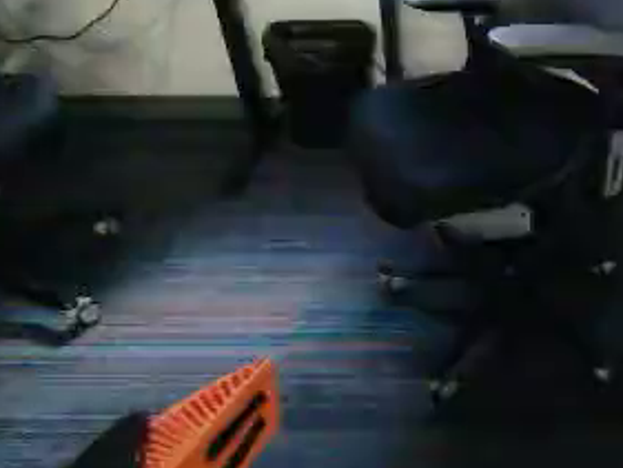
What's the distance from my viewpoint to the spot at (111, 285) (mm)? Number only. 1634
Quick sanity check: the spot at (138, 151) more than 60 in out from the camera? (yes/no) Yes.
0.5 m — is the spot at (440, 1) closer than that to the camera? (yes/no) No.
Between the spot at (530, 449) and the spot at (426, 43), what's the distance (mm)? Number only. 1536
